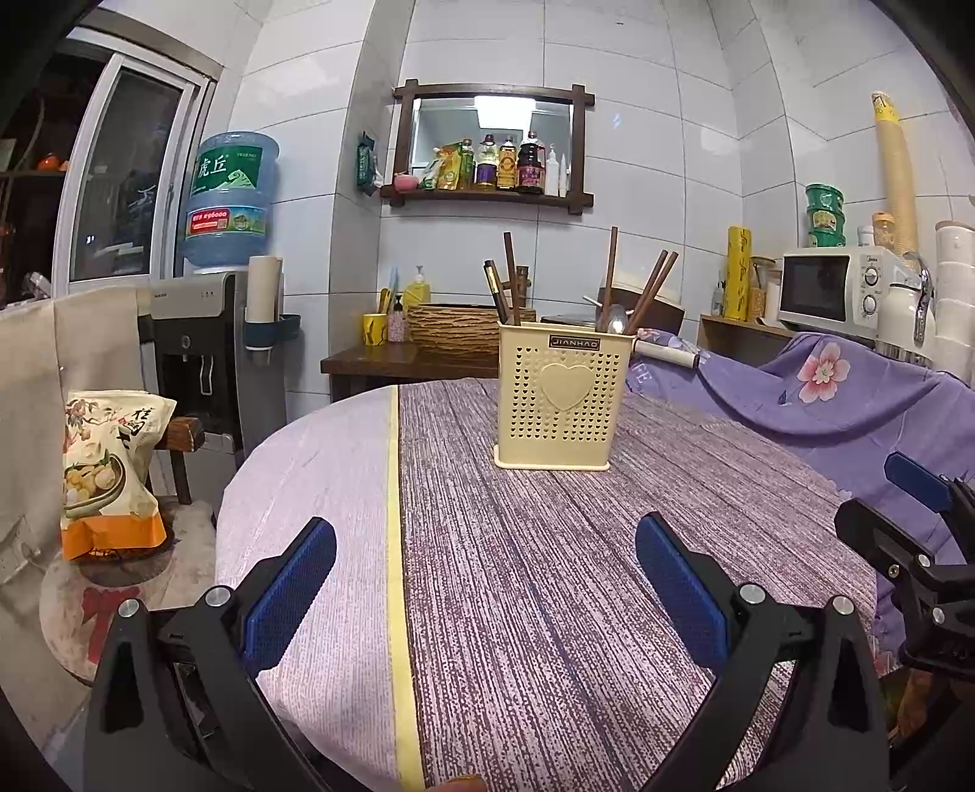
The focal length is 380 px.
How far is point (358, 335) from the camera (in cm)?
120.7
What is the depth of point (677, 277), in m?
1.28
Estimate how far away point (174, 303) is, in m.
0.69
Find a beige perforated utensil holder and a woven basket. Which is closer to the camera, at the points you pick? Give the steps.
Beige perforated utensil holder: at (560, 375), depth ≈ 37.7 cm
Woven basket: at (438, 328), depth ≈ 96.8 cm
Compare the depths: 37.7 < 96.8
Answer: beige perforated utensil holder
